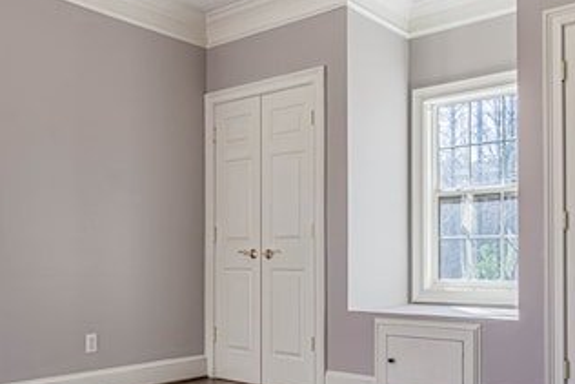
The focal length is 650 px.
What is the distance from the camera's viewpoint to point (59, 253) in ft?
13.6

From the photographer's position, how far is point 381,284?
4.49 metres

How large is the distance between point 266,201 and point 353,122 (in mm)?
862

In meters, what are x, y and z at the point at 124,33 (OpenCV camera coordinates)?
(-1.13, -1.09, 4.66)

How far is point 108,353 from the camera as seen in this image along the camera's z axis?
4.35m

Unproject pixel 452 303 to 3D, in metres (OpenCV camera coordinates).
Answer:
(1.16, 0.79, 4.52)

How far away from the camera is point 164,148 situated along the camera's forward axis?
16.0 feet

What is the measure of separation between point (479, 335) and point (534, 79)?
142 centimetres

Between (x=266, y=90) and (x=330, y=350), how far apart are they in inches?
75.1

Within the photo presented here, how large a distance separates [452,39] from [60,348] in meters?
3.40

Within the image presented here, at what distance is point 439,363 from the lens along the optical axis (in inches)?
147

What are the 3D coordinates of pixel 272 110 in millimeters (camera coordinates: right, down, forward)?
(-108, -582, 4768)

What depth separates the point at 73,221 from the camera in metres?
4.23

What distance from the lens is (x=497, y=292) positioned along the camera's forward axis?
4308mm

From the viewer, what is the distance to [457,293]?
4498mm

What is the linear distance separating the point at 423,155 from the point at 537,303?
5.67 feet

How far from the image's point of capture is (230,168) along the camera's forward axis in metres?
4.99

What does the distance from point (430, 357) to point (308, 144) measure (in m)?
1.66
